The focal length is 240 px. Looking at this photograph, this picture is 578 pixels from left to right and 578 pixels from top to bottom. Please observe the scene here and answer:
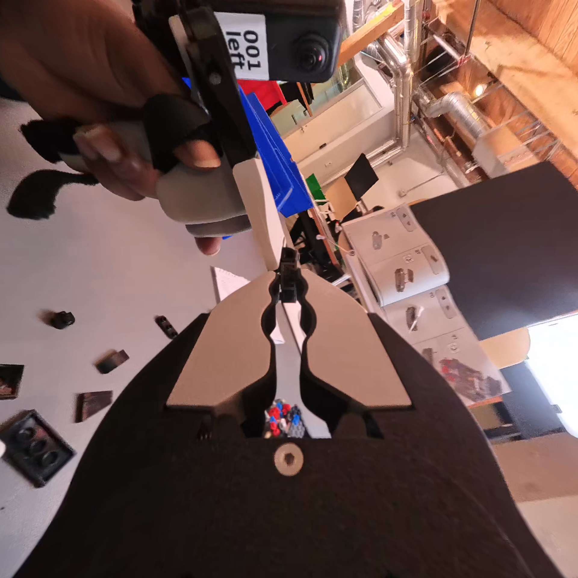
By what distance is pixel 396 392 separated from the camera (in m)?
0.067

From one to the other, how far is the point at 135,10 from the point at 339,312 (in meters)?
0.193

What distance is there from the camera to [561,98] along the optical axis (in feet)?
8.021

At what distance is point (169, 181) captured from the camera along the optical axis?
124mm

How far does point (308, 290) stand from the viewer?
10.9 centimetres

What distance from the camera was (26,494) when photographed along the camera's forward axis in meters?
0.108

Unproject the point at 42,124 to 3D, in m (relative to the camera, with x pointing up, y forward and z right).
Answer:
(0.092, 0.136, -0.138)

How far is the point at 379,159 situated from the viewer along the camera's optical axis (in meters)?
4.981

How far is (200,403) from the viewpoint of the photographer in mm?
64

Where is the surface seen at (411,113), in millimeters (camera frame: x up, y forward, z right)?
(3308, 4559, 2306)

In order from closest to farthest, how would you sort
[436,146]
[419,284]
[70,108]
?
[70,108], [419,284], [436,146]

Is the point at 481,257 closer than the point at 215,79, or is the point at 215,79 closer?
the point at 215,79

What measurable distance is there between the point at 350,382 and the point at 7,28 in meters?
0.209

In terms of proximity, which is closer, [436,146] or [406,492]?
[406,492]

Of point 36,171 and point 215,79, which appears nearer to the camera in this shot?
point 215,79

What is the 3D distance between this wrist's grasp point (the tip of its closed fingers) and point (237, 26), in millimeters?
153

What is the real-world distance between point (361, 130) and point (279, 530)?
230.11 inches

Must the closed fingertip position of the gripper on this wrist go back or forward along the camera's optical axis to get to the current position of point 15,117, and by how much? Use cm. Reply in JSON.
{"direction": "forward", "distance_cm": 2.8}

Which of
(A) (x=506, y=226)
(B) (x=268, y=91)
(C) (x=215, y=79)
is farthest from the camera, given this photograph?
(B) (x=268, y=91)

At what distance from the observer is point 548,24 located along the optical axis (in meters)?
2.477

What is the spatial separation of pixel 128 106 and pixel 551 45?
444.4 centimetres

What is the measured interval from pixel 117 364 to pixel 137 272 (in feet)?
0.268

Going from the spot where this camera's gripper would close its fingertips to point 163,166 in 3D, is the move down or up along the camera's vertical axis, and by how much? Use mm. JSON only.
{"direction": "up", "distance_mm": 55}

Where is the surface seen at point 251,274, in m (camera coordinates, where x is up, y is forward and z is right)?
(0.025, 0.410, -0.063)

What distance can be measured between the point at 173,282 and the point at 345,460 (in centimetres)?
23.4

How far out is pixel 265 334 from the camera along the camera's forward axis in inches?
3.48

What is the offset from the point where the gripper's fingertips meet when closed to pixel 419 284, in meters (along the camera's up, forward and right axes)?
(0.000, 0.276, 0.226)
